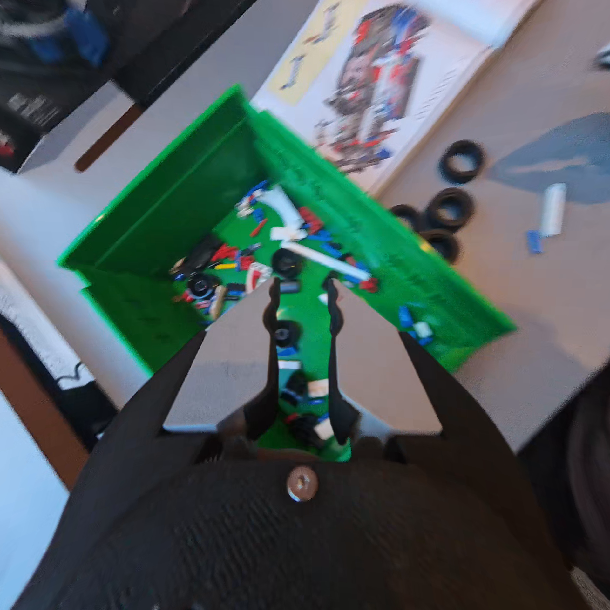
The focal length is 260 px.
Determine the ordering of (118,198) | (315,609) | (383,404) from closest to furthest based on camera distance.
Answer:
(315,609) → (383,404) → (118,198)

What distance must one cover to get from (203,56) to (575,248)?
19.49 inches

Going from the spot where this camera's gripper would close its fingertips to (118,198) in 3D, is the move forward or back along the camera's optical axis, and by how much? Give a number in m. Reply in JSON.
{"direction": "forward", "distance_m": 0.056}

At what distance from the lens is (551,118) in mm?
280

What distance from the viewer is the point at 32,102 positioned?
31.5cm

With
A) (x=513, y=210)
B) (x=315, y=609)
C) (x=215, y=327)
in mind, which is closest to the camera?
(x=315, y=609)

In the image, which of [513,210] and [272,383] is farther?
[513,210]

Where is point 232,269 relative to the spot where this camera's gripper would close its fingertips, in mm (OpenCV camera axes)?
(-84, -27, 145)

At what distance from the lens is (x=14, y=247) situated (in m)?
0.335

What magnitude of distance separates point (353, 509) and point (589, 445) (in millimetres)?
442

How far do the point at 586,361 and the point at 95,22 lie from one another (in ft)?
2.135

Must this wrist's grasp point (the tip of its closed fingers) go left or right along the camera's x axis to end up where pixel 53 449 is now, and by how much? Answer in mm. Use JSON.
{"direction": "left", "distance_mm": 226}

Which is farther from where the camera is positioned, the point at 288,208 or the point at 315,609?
the point at 288,208

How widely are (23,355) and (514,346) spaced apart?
54.2 cm

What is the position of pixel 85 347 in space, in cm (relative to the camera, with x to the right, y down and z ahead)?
(-26.6, 5.1, 31.0)

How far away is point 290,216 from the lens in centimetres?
28.5

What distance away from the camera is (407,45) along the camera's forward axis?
0.895 feet

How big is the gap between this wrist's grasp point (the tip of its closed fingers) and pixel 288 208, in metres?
0.163

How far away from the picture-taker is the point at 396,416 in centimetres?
6.6

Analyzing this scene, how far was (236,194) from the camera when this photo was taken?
0.954 feet

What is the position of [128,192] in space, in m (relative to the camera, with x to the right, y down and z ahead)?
(-0.143, -0.091, 0.208)

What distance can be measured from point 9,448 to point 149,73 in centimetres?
45.4

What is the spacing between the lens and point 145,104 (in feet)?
1.116

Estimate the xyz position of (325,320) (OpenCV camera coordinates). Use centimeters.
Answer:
(2.2, 1.7, 28.0)

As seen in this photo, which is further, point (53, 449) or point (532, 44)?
point (532, 44)

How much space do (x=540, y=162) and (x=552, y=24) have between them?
6.61 inches

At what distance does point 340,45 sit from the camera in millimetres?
290
